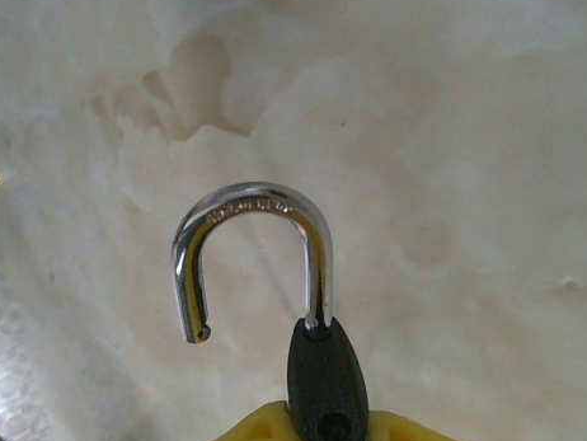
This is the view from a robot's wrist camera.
Which sits further from the lens, the silvery shackle near (x=252, y=197) or the surface at (x=4, y=379)? the surface at (x=4, y=379)
Which lies at the greater depth: the small dark padlock near (x=327, y=380) or the surface at (x=156, y=375)? the surface at (x=156, y=375)
Of the surface at (x=375, y=26) and the surface at (x=552, y=14), is the latter farther from the camera? Yes or no? no
When you look at this photo, can you tell me which of the two, the surface at (x=37, y=155) or the surface at (x=304, y=421), is positioned farther away from the camera that took it? the surface at (x=37, y=155)
Could you estimate how far the surface at (x=189, y=85) is from the camera in centimeters? Round it. 14 cm
